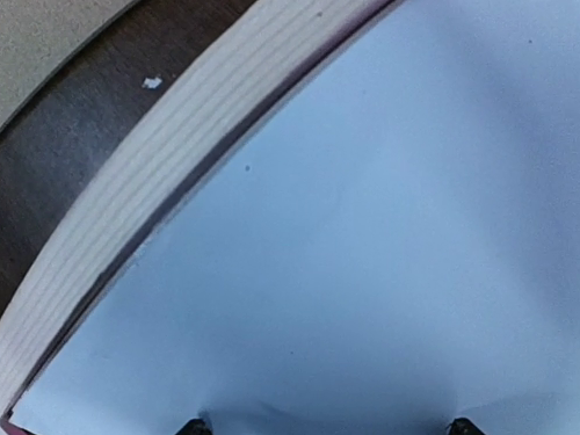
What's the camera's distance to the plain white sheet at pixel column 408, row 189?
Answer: Approximately 8.1cm.
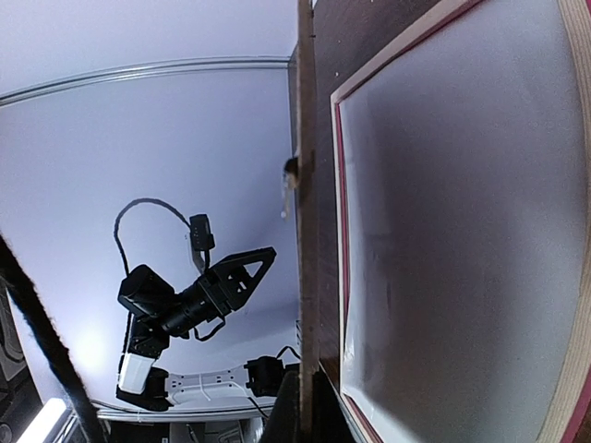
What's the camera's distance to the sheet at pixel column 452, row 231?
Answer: Approximately 20.4cm.
